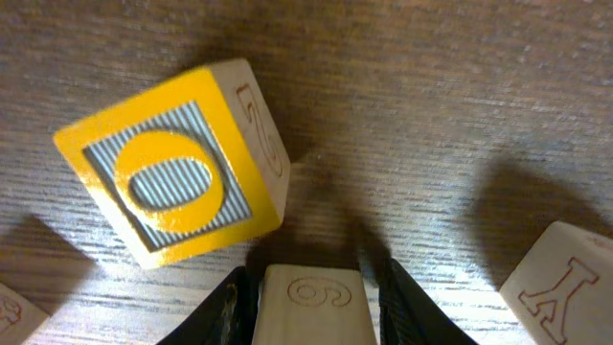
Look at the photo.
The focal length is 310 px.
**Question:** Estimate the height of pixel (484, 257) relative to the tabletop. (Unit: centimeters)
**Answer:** 0.0

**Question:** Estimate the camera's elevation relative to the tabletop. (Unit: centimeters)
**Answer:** 8.0

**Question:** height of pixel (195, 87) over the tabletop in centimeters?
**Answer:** 3.0

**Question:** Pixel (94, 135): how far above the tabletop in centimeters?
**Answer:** 3.0

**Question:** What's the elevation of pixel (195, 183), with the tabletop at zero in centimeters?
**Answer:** 3.0

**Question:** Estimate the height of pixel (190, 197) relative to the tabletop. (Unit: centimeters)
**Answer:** 3.0

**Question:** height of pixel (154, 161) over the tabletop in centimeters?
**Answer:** 3.1

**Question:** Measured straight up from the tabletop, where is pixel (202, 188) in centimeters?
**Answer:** 3.0

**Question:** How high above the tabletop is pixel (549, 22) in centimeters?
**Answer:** 0.0

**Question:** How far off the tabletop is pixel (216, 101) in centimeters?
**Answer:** 3.0

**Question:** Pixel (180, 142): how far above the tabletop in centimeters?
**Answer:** 3.1

